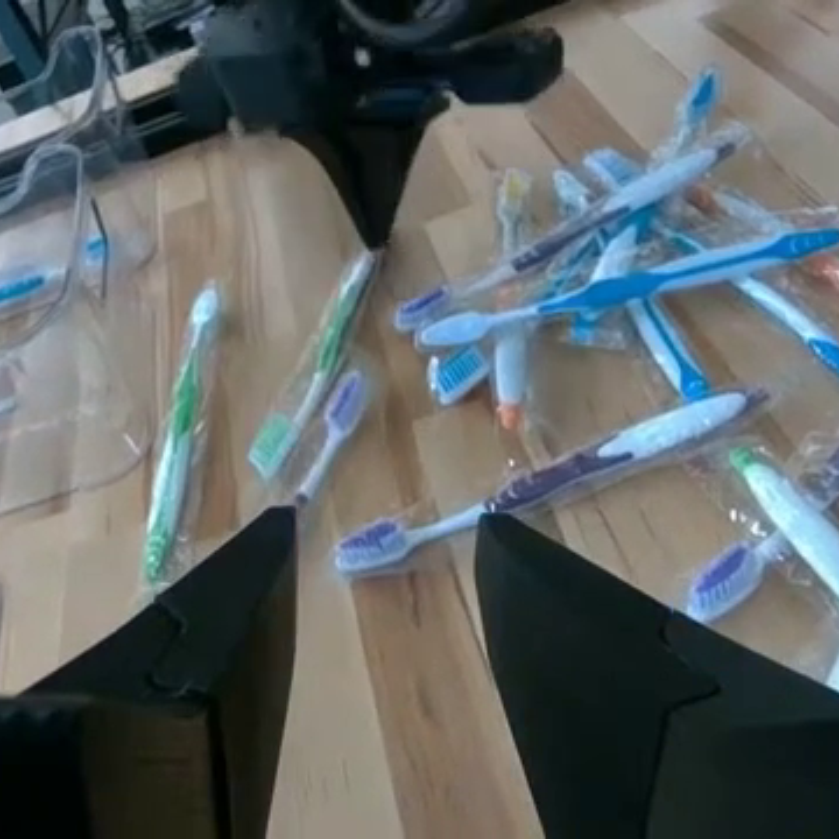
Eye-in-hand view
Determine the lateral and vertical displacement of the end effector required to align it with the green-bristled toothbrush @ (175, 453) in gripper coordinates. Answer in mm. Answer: 85 millimetres to the left, 85 millimetres down
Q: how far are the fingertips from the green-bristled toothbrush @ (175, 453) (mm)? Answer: 278 millimetres
